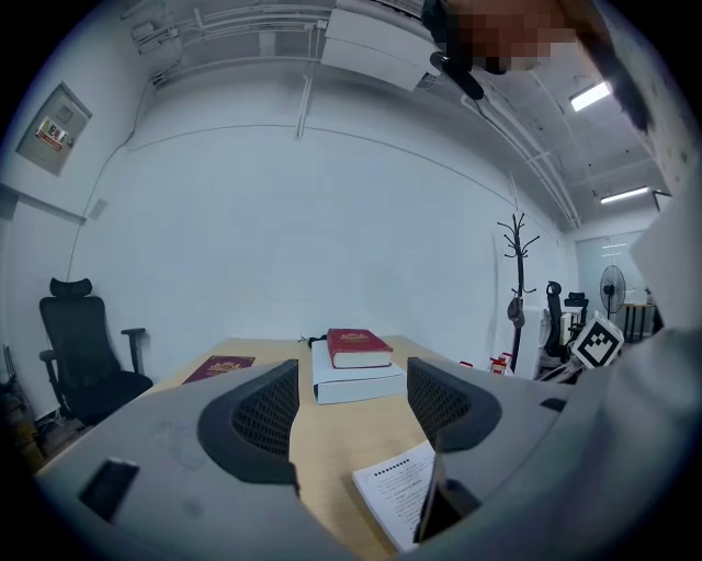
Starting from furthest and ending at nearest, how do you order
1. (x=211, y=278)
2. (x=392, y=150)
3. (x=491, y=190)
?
(x=491, y=190)
(x=392, y=150)
(x=211, y=278)

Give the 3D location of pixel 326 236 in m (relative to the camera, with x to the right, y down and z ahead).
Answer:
(-0.151, -0.239, 0.875)

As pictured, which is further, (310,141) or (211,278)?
(310,141)

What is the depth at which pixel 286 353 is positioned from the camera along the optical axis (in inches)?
24.77

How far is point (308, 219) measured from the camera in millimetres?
853

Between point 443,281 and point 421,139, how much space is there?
123.2 centimetres

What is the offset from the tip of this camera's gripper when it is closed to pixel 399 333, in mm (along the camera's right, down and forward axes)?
(273, 279, 867)

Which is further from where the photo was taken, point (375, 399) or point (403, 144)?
point (403, 144)

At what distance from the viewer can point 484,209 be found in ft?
4.237

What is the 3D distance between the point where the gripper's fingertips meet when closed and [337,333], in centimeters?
52.3

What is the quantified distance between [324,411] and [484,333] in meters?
1.540

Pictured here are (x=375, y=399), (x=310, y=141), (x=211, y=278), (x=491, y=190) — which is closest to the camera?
(x=375, y=399)

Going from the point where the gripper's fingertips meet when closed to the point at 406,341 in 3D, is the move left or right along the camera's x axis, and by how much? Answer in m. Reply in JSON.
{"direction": "right", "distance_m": 0.280}

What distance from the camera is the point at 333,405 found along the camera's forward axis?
1.096 ft

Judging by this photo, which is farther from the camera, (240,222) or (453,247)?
(453,247)

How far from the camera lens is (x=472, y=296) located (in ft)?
3.849

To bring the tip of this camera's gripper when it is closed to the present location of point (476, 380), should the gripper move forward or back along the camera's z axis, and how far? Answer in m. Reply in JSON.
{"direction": "back", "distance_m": 0.058}

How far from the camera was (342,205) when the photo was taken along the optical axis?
35.70 inches

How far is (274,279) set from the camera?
795 mm

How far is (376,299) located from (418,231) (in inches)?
21.19

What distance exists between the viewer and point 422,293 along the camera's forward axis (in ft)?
3.384

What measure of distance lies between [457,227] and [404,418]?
4.372ft

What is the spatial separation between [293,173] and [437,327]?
1346mm

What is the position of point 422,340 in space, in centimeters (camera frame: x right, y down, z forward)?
(45.7, 40.3, 102.3)

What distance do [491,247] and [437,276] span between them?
2.678 feet

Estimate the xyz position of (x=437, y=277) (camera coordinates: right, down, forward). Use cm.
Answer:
(57.0, -1.5, 107.1)

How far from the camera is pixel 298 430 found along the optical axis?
0.809ft
